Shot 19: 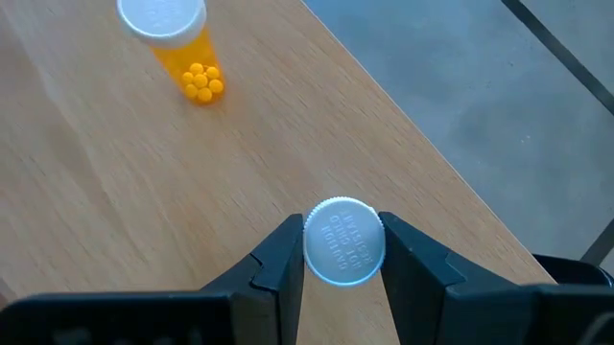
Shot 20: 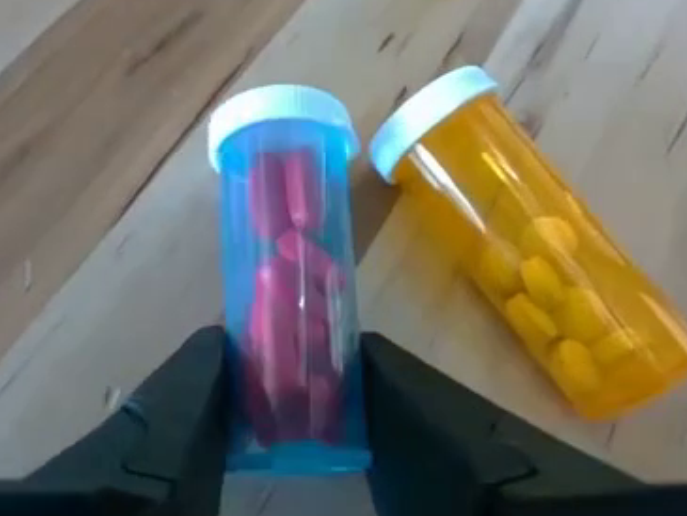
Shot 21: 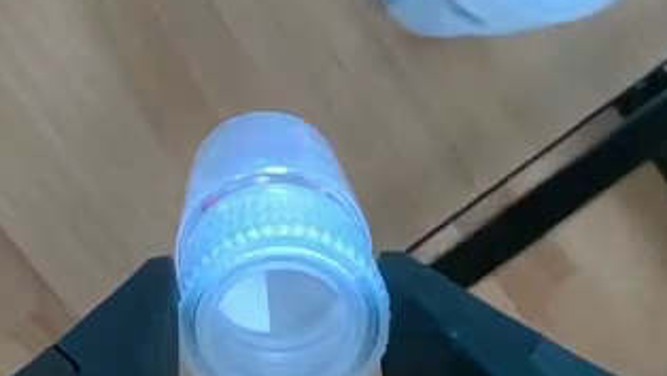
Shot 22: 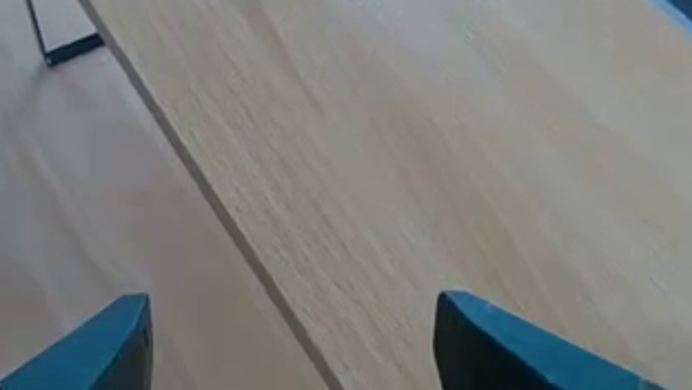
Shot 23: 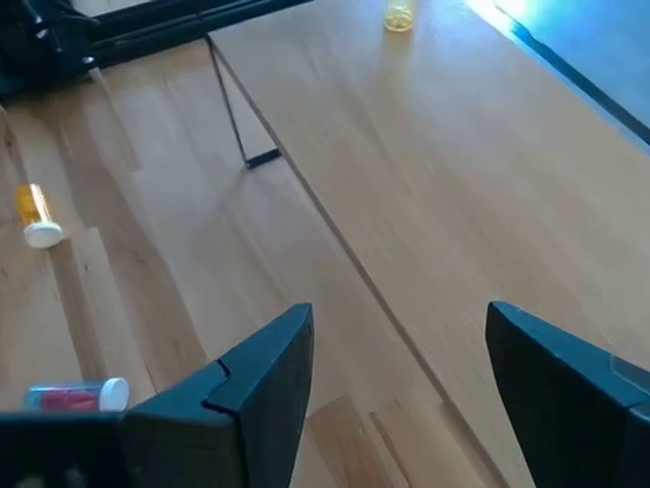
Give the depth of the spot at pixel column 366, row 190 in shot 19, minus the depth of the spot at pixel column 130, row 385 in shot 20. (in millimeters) 55 millimetres.
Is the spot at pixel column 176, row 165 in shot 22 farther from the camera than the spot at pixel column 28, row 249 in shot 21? Yes.
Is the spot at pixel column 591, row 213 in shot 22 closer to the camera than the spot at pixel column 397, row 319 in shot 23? No.
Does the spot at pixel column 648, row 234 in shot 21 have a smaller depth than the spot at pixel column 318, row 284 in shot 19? No.
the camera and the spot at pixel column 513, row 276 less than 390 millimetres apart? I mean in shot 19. Yes.
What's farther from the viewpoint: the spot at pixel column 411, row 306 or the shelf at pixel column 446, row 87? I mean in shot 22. The shelf at pixel column 446, row 87.
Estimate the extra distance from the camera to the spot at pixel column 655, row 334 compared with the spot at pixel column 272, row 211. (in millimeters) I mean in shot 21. 302 millimetres.
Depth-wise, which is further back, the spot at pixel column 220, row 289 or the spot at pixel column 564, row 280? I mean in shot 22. The spot at pixel column 220, row 289.
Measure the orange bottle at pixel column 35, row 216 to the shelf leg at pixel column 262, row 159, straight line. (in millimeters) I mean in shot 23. 205 millimetres.
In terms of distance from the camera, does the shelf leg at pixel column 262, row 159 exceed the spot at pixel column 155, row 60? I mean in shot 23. No.
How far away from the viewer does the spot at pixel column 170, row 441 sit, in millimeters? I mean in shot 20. 64 millimetres.
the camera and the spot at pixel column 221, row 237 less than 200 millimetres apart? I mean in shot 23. No.
